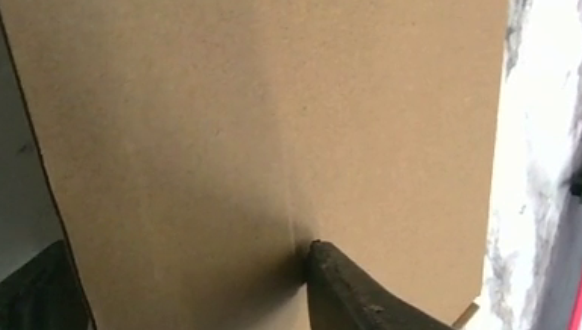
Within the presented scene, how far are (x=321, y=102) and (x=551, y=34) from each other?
10.26 inches

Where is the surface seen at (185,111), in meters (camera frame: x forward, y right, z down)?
(0.112, -0.018, -0.009)

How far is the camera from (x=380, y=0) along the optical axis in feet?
0.478

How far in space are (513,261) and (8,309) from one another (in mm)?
369

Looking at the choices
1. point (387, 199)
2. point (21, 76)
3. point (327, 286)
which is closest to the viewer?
point (21, 76)

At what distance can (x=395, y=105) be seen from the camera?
6.36 inches

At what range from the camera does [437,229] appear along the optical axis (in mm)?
200

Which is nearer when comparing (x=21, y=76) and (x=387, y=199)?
(x=21, y=76)

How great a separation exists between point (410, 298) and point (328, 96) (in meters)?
0.084

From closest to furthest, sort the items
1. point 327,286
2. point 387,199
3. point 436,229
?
point 327,286
point 387,199
point 436,229

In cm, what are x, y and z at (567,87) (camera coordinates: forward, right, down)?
(40.2, 16.0, -4.5)

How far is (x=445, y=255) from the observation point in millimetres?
209

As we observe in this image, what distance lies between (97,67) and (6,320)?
0.131 feet

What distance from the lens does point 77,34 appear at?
3.67 inches

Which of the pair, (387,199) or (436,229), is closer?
(387,199)

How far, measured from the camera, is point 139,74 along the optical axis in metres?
0.103

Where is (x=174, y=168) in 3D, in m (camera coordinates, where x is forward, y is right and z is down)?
(0.114, -0.021, 0.001)

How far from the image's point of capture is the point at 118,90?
101 mm

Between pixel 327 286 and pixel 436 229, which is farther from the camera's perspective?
pixel 436 229

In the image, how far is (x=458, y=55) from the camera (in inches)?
7.04

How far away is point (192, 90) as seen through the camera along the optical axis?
11.2cm

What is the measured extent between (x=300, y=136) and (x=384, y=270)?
2.42 inches

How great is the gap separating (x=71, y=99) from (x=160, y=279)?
0.040m
